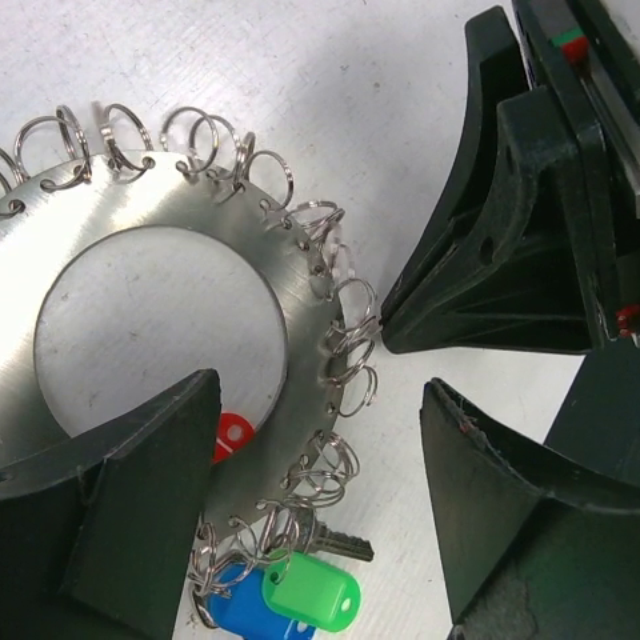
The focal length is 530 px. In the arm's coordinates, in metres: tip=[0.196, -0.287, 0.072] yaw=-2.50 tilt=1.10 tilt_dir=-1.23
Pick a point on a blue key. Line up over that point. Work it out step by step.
Blue key: at (242, 614)
Going straight down, the gripper lands at: (247, 387)
Offset right in the image ~ 0.000 m
Offset up in the image ~ -0.081 m
Image right, in the arm's axes = (cos(yaw), sin(yaw)) = (cos(-2.50), sin(-2.50)) = (-0.801, -0.598)
Image up, in the arm's axes = (-sin(yaw), cos(yaw)) = (0.598, -0.801)
Move = offset right * image right + offset up * image up = 0.000 * (-0.801, -0.598) + (-0.081) * (0.598, -0.801) = (-0.048, 0.065) m
New position = tip + move = (0.196, -0.287) + (-0.048, 0.065) = (0.148, -0.222) m
Length of the move = sqrt((-0.048)**2 + 0.065**2) = 0.081 m
Lined up before moving (within 0.02 m)? 0.081 >= 0.02, so no
